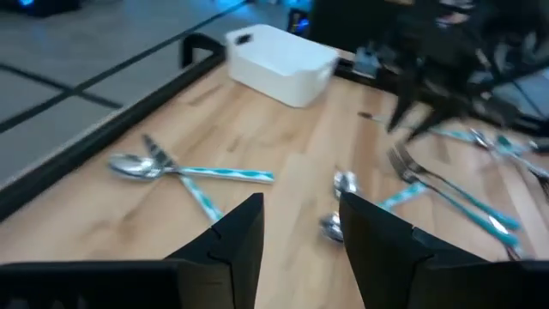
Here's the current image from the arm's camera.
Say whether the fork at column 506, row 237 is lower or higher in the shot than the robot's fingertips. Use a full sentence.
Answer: In the shot, the fork at column 506, row 237 appears lower than the robot's fingertips.
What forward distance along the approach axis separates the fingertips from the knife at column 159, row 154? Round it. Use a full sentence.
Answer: Projected onto the approach axis, the distance from the fingertips to the knife at column 159, row 154 comes to 25 cm.
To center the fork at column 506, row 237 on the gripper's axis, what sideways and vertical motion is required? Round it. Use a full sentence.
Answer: The planar move that aligns the end effector with the fork at column 506, row 237 is 30 cm right and 17 cm down.
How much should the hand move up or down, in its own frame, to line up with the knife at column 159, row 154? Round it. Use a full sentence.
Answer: The gripper's vertical error to the knife at column 159, row 154, expressed in its own frame, is 7 cm down.
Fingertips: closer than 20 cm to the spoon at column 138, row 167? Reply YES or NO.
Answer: NO.
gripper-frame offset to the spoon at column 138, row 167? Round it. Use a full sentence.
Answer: Measured from the fingertips in the end effector's frame, the spoon at column 138, row 167 lies 18 cm left, 7 cm down and 21 cm forward.
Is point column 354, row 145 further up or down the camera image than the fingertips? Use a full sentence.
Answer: Point column 354, row 145 is further up in the camera image.
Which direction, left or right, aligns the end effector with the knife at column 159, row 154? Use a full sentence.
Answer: The knife at column 159, row 154 lies to the gripper's left.
